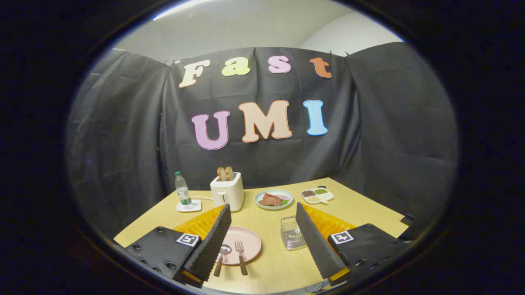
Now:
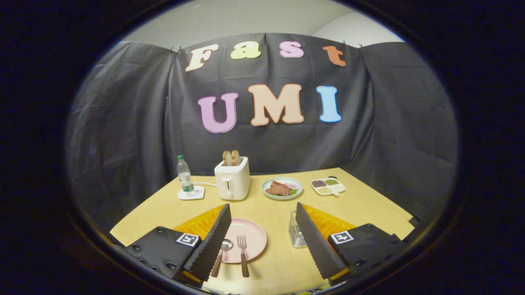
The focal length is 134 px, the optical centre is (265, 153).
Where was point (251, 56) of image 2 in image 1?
[241, 73]
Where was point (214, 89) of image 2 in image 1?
[206, 107]
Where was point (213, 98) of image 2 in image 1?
[206, 116]
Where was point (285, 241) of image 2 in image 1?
[278, 245]
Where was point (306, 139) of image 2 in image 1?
[294, 152]
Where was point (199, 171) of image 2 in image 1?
[195, 186]
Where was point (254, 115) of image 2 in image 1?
[245, 132]
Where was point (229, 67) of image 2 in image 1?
[220, 84]
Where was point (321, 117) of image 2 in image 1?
[309, 131]
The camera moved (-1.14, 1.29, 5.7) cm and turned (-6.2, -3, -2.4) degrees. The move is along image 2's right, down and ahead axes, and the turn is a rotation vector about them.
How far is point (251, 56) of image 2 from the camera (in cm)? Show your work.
Match in image 1: (241, 73)
Lens distortion: too large to triangulate
Estimated depth ≈ 73.8 cm
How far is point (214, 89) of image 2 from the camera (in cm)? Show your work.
Match in image 1: (206, 107)
Lens distortion: too large to triangulate
Estimated depth ≈ 80.5 cm
